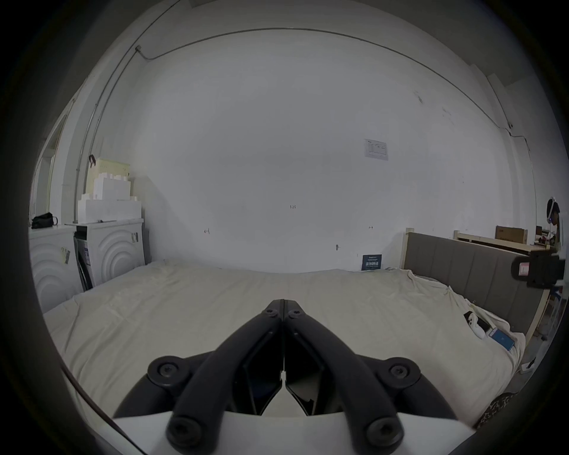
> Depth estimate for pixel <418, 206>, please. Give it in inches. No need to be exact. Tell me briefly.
Pixel <418, 206> has a depth from the camera of 46 in.
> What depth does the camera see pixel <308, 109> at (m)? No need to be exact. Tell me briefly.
Pixel <308, 109> appears at a camera distance of 1.10 m.
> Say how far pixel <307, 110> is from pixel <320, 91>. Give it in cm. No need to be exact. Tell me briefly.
From pixel <307, 110> to pixel <320, 91> it is 26 cm.
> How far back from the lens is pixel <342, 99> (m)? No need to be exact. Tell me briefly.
Pixel <342, 99> lies at roughly 1.09 m from the camera.
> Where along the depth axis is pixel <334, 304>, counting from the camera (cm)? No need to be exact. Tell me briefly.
The range from the camera to pixel <334, 304> is 69 cm.
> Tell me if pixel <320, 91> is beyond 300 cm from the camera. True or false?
False
